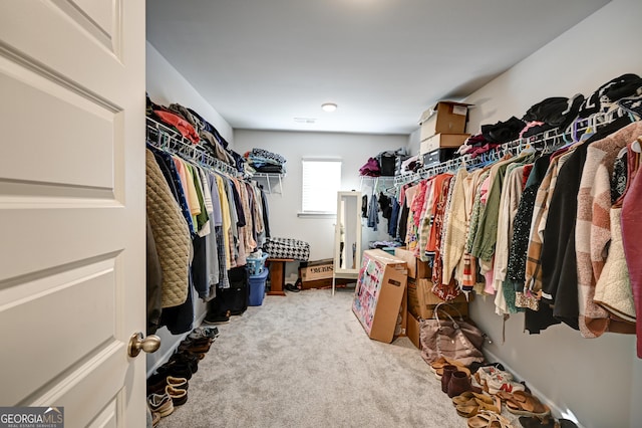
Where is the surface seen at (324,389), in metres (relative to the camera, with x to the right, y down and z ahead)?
(0.02, 1.17, 1.81)

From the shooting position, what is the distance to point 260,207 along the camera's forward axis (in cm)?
337

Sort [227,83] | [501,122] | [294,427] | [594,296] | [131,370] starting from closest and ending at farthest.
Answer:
[131,370], [594,296], [294,427], [501,122], [227,83]

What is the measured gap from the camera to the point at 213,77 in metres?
2.35

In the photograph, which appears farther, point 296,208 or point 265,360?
point 296,208

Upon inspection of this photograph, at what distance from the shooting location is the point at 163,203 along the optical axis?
109cm

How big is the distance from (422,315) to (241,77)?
2.62 m

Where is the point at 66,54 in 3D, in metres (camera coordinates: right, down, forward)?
(-0.45, -0.28, 0.47)

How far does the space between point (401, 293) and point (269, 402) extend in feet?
4.55

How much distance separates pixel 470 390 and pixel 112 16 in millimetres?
2449

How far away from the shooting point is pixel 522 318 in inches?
74.4

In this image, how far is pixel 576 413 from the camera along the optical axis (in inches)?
59.5

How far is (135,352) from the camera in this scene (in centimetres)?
67

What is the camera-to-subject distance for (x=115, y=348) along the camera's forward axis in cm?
62

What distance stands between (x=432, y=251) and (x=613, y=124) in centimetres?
125

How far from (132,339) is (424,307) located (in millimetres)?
2243

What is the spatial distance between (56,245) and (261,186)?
3.71 meters

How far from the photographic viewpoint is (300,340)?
246cm

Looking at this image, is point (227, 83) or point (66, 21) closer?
point (66, 21)

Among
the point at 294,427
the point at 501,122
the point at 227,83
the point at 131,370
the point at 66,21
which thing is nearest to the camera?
the point at 66,21

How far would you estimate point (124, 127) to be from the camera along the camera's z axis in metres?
0.64

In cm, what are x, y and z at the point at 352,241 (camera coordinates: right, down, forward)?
(47, 41, 399)

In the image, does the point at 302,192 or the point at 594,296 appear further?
the point at 302,192
